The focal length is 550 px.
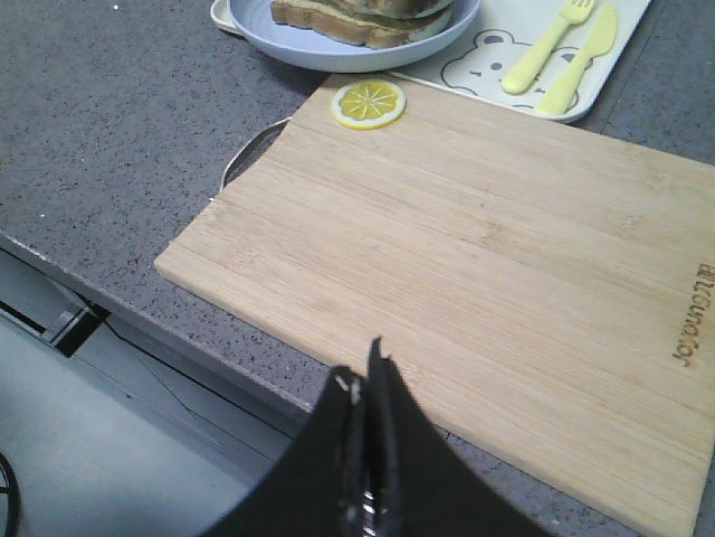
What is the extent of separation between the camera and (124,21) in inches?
22.78

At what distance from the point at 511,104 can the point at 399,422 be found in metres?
0.398

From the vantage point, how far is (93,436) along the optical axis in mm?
1225

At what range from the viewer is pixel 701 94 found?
1.411 feet

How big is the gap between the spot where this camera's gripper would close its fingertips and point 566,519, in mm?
199

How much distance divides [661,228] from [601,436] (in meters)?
0.142

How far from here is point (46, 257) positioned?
0.398 m

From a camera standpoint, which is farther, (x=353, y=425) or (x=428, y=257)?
(x=428, y=257)

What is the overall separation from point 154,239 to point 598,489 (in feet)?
1.035

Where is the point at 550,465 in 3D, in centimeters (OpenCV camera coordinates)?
(9.4, 10.1, 26.6)

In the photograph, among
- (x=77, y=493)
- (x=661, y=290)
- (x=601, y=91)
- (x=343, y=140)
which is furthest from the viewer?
(x=77, y=493)

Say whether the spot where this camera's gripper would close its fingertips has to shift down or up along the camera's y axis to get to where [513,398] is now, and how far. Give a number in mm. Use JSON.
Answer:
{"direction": "down", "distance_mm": 42}

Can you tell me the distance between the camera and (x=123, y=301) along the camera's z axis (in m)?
0.368

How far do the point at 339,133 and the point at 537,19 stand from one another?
231mm

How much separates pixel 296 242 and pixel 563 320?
17.0 cm

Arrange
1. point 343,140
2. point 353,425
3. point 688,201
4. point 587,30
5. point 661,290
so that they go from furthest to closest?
1. point 587,30
2. point 343,140
3. point 688,201
4. point 661,290
5. point 353,425

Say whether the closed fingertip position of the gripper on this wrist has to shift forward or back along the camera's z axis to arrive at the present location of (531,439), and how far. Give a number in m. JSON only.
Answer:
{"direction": "forward", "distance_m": 0.157}

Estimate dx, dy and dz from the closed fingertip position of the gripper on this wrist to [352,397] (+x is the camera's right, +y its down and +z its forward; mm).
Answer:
(-3, -7, -20)

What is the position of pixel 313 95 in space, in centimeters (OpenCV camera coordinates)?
(-3.3, -13.0, 44.9)

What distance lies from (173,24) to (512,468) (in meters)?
0.519

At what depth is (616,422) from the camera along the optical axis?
274 millimetres

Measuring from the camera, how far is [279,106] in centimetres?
47.2

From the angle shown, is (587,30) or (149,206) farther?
(587,30)

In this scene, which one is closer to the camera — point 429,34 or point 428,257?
point 428,257

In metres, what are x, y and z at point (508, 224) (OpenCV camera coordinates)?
(0.099, -0.020, 0.353)

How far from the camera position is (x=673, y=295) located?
1.022 feet

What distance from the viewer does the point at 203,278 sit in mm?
353
